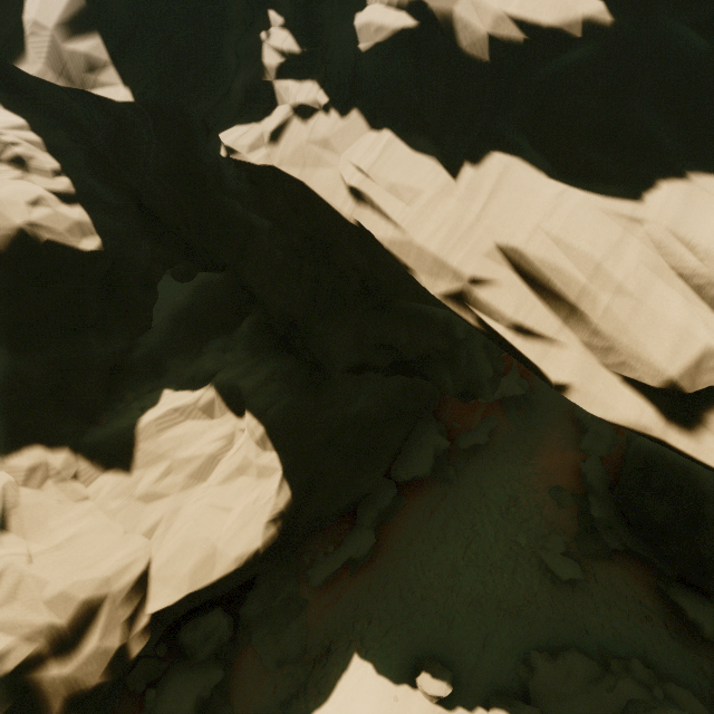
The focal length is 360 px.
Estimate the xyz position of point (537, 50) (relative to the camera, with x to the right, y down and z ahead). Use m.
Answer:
(3.69, -6.28, 7.32)

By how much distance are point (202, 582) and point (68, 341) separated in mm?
9125

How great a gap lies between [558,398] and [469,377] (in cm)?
1720

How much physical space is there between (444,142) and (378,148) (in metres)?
1.65

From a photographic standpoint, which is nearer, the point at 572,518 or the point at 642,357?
the point at 642,357

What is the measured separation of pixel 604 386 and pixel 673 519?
15.2 m

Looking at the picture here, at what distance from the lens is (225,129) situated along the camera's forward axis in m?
11.2

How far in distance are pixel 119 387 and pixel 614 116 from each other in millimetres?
16250

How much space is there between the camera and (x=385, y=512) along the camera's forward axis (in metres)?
17.0

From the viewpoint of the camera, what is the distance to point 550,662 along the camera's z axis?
13.4 meters

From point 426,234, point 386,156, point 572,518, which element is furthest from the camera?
point 572,518

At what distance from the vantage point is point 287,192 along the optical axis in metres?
11.1

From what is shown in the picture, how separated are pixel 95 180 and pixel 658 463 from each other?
1069 inches

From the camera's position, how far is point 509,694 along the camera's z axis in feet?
41.0

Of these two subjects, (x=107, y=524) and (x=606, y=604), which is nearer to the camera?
(x=107, y=524)

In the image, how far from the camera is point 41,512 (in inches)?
397

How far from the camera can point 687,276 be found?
253 inches

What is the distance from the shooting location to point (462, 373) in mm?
12930

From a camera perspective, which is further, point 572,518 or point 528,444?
point 528,444

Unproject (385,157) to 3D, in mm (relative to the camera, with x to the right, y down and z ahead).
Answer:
(714, -4999, 8961)

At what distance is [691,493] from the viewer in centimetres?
1593

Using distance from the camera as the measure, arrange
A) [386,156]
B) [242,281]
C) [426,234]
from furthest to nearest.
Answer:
[242,281] > [386,156] > [426,234]

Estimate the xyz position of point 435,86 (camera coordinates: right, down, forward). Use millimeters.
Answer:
(1928, -6631, 8750)
